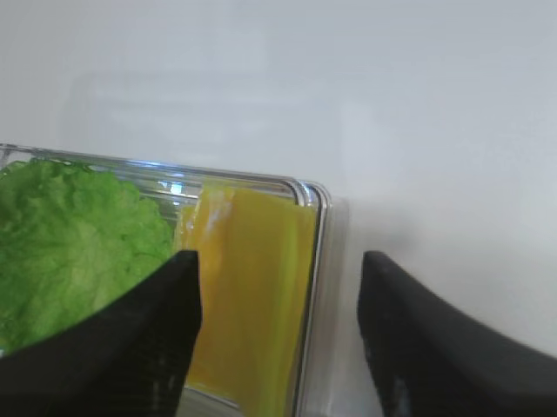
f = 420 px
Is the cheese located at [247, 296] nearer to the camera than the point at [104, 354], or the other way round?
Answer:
That would be the point at [104, 354].
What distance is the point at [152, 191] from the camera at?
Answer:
Estimated at 241mm.
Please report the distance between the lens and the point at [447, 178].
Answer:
Its depth is about 201mm.
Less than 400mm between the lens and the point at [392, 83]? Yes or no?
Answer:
Yes.
